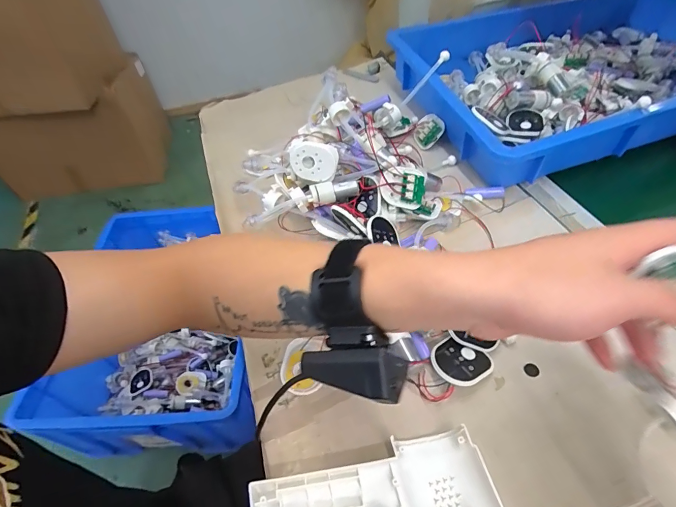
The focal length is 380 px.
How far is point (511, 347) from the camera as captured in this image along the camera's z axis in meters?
0.38

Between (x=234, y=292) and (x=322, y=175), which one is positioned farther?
(x=322, y=175)

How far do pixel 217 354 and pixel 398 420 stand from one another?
0.66 meters

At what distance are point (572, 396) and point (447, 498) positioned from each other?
14.7cm

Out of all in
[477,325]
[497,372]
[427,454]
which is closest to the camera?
[477,325]

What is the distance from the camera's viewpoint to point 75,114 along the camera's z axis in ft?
5.93

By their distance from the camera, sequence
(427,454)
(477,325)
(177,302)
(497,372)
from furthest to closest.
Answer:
(497,372) > (427,454) > (177,302) > (477,325)

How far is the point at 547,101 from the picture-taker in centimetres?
55.2

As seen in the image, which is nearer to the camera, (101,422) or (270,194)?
(270,194)

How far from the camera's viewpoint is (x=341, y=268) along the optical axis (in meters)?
0.24

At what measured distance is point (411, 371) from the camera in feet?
1.16

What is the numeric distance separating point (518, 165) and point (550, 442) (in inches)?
12.75

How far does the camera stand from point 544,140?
0.47m

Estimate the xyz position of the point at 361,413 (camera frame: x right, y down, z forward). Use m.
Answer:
(0.021, 0.148, 0.351)

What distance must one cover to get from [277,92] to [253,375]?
628mm

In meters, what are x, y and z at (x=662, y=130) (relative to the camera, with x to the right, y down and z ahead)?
(0.461, -0.175, 0.538)

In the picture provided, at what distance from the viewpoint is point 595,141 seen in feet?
1.64

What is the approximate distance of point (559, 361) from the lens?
0.36m

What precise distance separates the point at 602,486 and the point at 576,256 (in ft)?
0.77

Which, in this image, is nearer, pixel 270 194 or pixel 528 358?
pixel 528 358

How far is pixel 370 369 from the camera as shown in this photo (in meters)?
0.23

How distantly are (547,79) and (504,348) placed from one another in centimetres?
43.5

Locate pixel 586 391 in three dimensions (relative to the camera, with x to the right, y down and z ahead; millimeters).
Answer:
(224, 125, 343)
